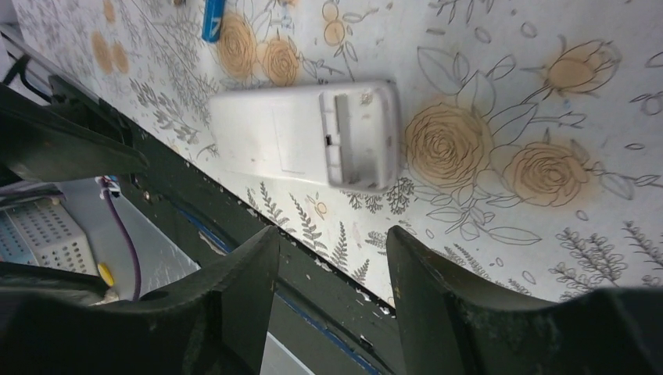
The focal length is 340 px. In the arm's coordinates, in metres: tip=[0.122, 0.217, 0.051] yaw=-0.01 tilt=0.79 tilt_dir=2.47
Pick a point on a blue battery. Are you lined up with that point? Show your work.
Blue battery: pixel (210, 23)
Going straight down, the gripper lands at: (386, 197)
Offset right in the image ~ -0.124 m
Offset up in the image ~ 0.089 m
Image right, in the arm's axes = (cos(yaw), sin(yaw)) = (cos(-0.01), sin(-0.01)) = (1.000, -0.010)
Image up, in the arm's axes = (-sin(yaw), cos(yaw)) = (0.010, 1.000)
Move = offset right * image right + offset up * image up = -0.124 * (1.000, -0.010) + 0.089 * (0.010, 1.000) = (-0.123, 0.090) m
Target = tip + move = (0.122, 0.217) + (-0.123, 0.090) = (-0.001, 0.307) m
Distance to move = sqrt((-0.123)**2 + 0.090**2) = 0.152 m
Lined up (within 0.02 m)? 0.152 >= 0.02, so no
